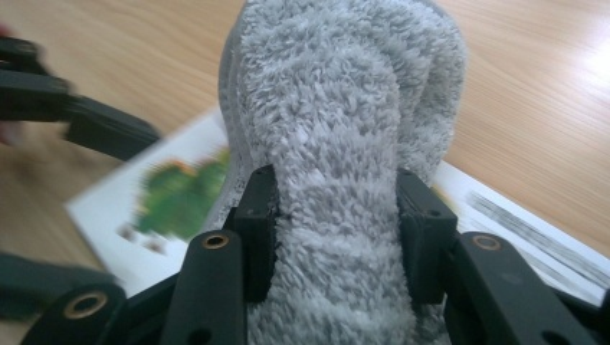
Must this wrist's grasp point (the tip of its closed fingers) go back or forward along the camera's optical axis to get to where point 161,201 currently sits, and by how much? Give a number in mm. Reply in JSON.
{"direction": "forward", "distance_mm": 19}

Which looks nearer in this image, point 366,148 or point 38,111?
point 366,148

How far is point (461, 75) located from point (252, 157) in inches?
2.84

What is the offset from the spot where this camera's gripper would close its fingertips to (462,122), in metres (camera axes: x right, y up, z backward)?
(0.078, 0.033, -0.058)

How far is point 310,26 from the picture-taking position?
0.089m

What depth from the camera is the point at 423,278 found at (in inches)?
2.87

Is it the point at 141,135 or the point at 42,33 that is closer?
the point at 141,135

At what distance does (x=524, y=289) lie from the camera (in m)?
0.054

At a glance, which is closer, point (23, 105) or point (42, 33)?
point (23, 105)

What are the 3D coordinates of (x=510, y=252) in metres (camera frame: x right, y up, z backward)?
(0.043, -0.017, -0.065)

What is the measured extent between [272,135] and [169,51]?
0.186 m

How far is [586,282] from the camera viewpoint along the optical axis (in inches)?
4.60

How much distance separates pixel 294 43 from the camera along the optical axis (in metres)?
0.089

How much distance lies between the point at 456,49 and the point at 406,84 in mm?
22

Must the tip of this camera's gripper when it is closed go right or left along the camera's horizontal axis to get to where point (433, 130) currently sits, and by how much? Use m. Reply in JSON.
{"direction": "right", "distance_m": 0.035}

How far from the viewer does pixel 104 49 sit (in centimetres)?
23.4

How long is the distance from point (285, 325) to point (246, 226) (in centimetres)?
2.3

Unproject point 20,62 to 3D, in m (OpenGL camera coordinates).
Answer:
(-0.123, 0.048, -0.135)

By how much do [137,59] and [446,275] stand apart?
24.0 centimetres

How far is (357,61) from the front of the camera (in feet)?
0.278

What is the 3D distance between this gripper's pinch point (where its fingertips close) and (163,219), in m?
0.069

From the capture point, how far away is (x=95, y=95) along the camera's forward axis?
0.201 m

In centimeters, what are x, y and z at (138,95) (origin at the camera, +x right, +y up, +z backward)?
(-10.6, 4.9, -19.9)

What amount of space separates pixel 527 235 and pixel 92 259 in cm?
18.4

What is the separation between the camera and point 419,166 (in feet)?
0.347

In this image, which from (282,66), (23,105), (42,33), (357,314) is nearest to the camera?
(357,314)

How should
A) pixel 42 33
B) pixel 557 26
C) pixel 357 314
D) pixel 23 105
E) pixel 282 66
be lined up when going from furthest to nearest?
pixel 42 33
pixel 557 26
pixel 23 105
pixel 282 66
pixel 357 314
